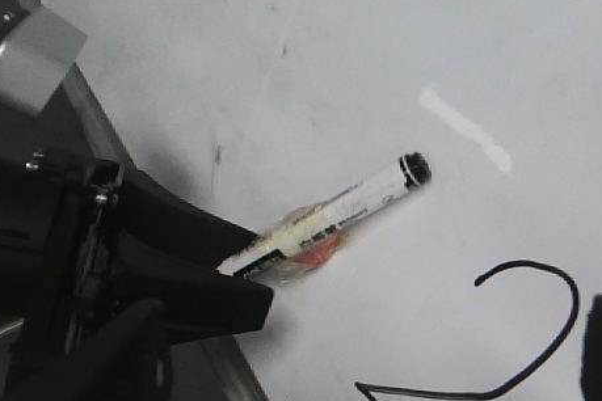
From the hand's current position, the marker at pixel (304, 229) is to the left.
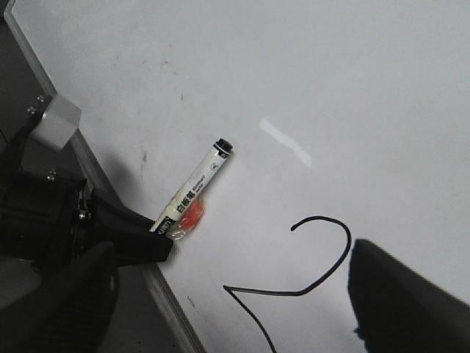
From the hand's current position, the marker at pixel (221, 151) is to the left.
